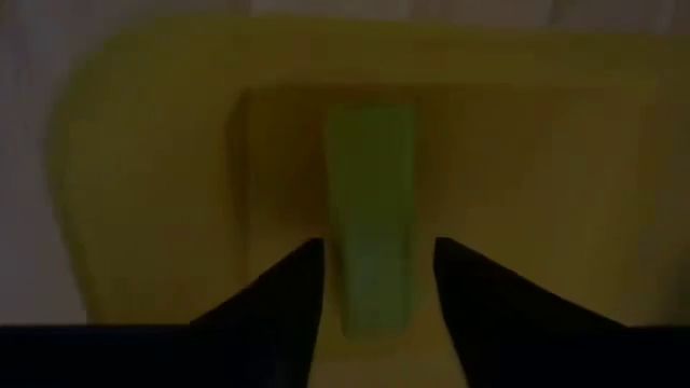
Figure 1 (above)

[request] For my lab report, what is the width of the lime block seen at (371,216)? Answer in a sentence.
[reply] The physical width of the lime block seen at (371,216) comes out to 27 mm.
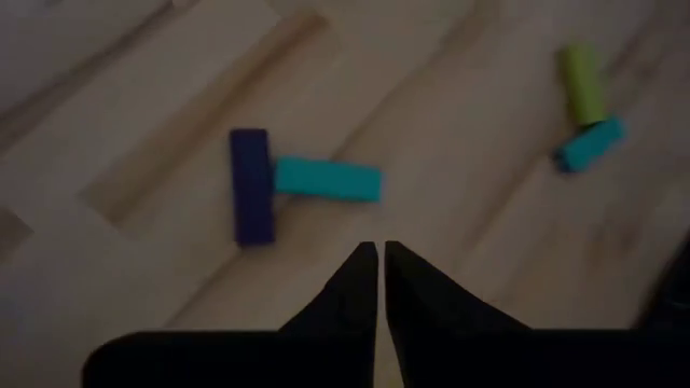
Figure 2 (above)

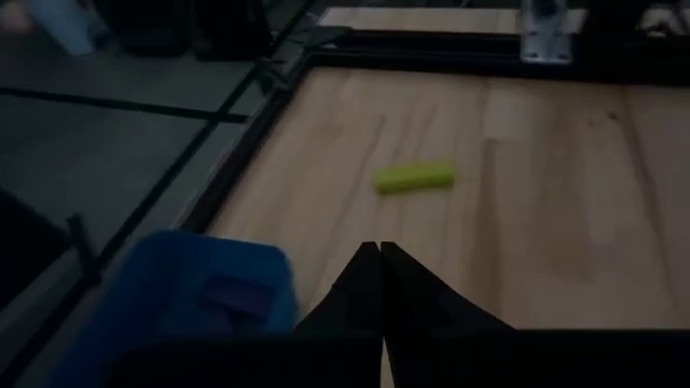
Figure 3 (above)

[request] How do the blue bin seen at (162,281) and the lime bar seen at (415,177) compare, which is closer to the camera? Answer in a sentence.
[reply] Between the lime bar seen at (415,177) and the blue bin seen at (162,281), the nearer to the camera turns out to be the blue bin.
